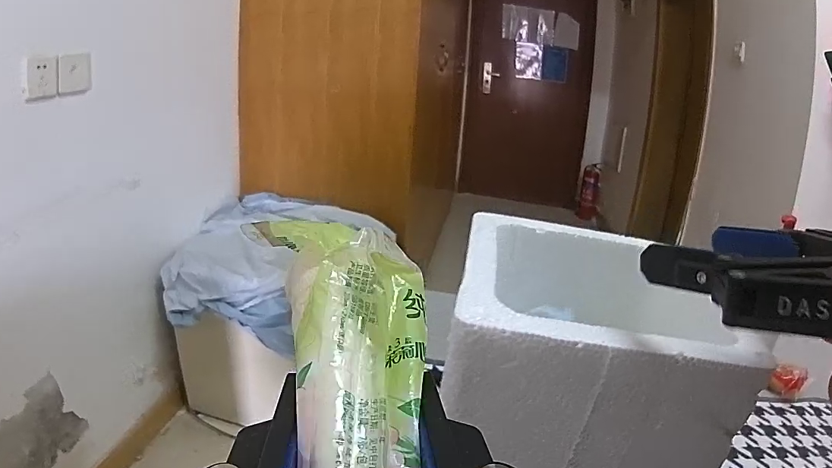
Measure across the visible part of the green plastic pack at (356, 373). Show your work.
Actual size: about 3.1 cm
Opposite edges: (296, 382), (425, 363)
Size in the image = sqrt((425 - 296)^2 + (382 - 363)^2) = 130 px
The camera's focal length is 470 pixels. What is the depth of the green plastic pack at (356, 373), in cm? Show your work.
Depth = focal length * actual size / size in the image = 470 * 3.1 / 130 = 11.2 cm
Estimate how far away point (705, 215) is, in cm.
161.3
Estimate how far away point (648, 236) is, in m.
2.533
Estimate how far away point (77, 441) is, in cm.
93.7
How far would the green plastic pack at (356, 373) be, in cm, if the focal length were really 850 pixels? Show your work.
Depth = focal length * actual size / size in the image = 850 * 3.1 / 130 = 20.3 cm
